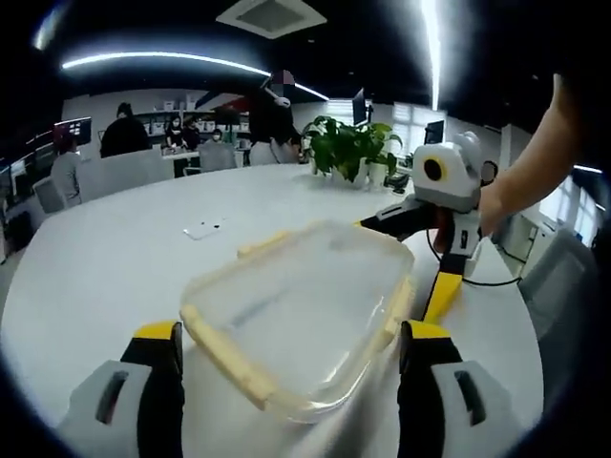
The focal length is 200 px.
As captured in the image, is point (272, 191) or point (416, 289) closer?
point (416, 289)

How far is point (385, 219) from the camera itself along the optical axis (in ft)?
0.73

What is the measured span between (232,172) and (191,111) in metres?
5.23

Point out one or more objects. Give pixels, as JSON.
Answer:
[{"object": "white table", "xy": [115, 258]}, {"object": "clear container", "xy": [301, 319]}]

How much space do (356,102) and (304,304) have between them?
2.51 metres

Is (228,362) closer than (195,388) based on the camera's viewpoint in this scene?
Yes

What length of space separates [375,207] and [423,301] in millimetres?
384

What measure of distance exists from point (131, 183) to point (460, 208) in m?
1.01

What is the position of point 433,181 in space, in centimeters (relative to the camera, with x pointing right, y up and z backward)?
(13.9, 5.1, -17.4)

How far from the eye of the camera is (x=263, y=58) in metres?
3.26

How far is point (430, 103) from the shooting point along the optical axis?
391.8 cm

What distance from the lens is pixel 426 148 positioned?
170 millimetres

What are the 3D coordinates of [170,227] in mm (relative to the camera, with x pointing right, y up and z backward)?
(-242, 5, -319)

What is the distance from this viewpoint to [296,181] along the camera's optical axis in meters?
0.75

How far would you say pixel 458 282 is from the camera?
0.11 meters

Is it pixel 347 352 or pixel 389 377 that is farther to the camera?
pixel 347 352

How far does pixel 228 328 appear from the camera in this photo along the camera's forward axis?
0.507ft

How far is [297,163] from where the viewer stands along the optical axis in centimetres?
137.0
